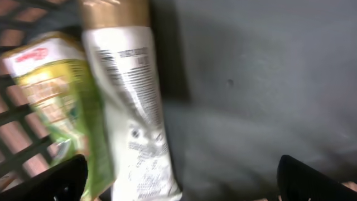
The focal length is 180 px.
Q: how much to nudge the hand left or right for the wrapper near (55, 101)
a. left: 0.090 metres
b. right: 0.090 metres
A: a.
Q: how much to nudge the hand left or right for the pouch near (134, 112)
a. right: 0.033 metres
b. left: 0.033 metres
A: b.
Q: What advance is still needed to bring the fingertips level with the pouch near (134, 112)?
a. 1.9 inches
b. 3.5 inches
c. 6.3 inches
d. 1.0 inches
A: a.
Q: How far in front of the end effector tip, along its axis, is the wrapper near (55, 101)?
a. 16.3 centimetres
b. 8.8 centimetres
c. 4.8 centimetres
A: c.
